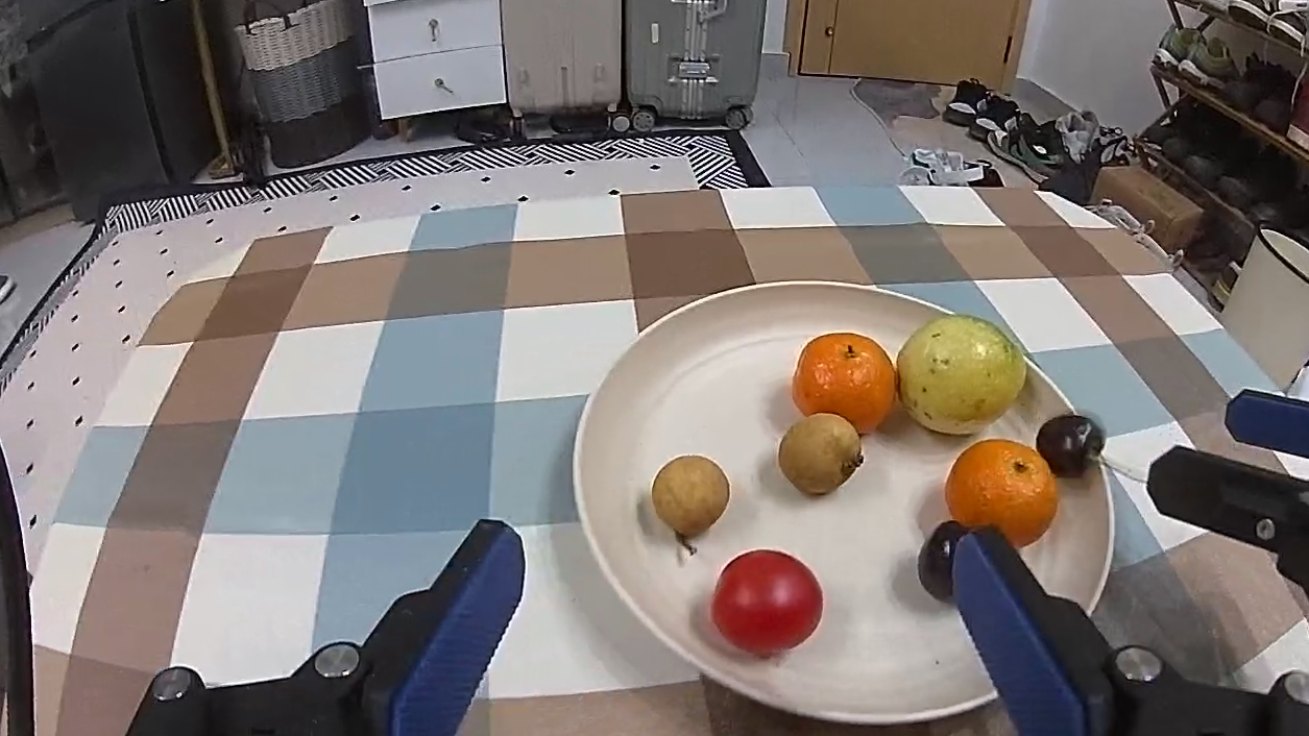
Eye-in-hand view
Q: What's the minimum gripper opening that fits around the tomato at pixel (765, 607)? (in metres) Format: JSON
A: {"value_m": 0.035}
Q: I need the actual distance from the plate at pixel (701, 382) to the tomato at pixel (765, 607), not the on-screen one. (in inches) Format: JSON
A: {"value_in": 5.1}
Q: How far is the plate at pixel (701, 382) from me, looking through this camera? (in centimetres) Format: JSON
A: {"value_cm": 29.6}
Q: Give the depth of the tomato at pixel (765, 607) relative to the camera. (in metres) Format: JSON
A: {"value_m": 0.188}
